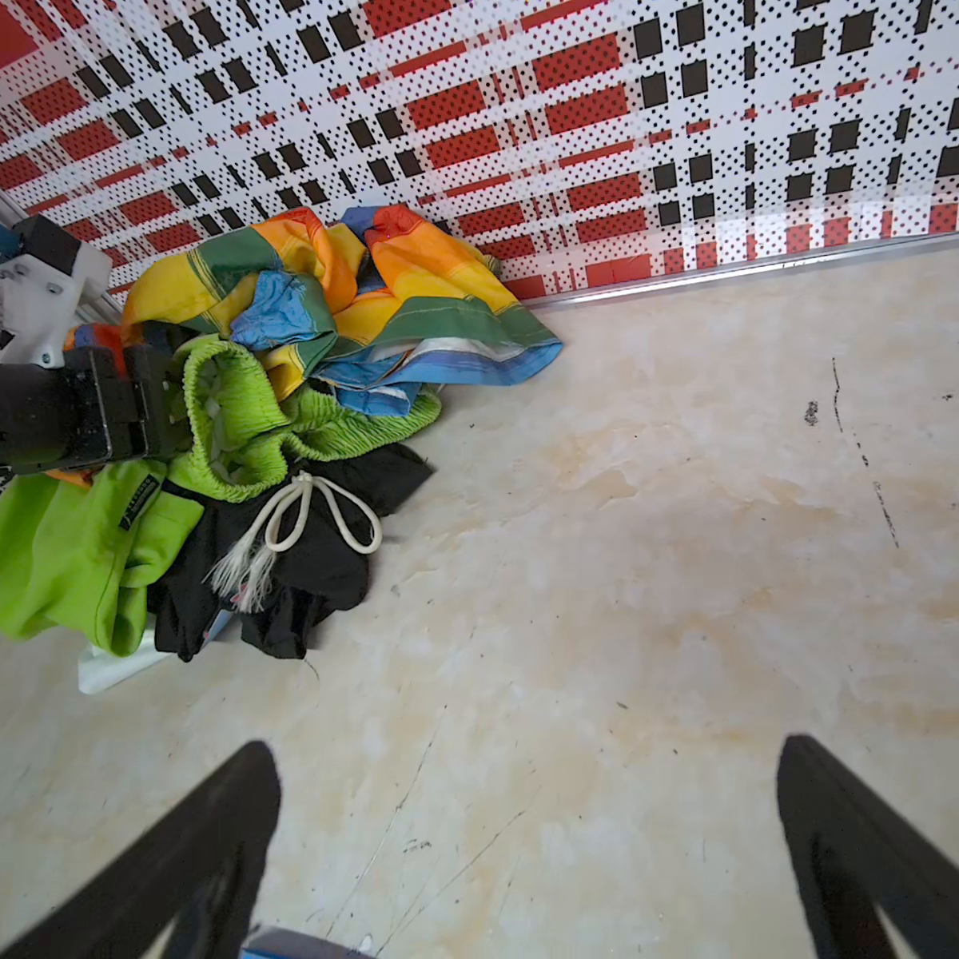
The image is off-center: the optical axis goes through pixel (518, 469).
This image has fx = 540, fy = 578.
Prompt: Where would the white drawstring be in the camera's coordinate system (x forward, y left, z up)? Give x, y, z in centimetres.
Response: (36.5, 19.9, -6.9)

